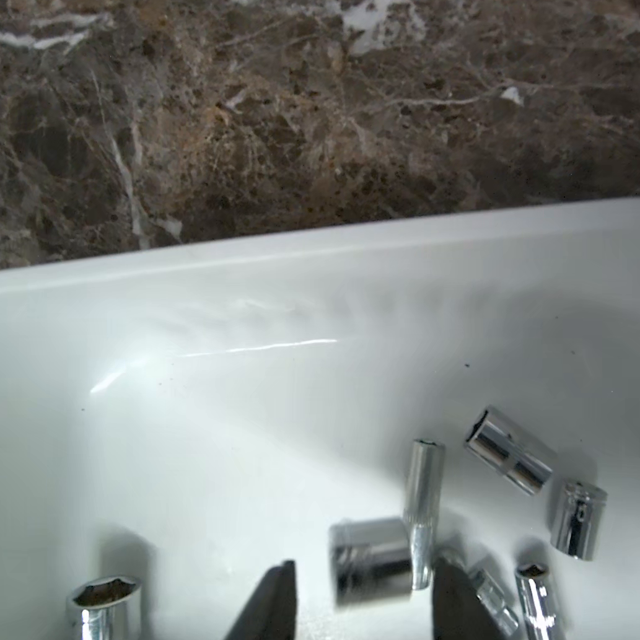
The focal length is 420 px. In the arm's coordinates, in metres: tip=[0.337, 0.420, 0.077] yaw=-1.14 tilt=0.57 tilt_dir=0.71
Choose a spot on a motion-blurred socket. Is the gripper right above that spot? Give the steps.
Motion-blurred socket: pixel (368, 540)
Where the gripper would land: (388, 508)
Error right in the image ≈ -0.007 m
Error up in the image ≈ -0.011 m
Image right, in the arm's axes = (cos(yaw), sin(yaw)) = (cos(-1.14), sin(-1.14)) = (0.418, -0.909)
Image up, in the arm's axes = (-sin(yaw), cos(yaw)) = (0.909, 0.418)
Move = error right × image right + error up × image up = -0.007 × (0.418, -0.909) + (-0.011) × (0.909, 0.418) = (-0.013, 0.002) m
Goal = tip + move = (0.337, 0.420) + (-0.013, 0.002) = (0.324, 0.422) m
Distance to move = √((-0.013)² + 0.002²) = 0.013 m
Lined up (within 0.02 m)? 0.013 < 0.02, so yes
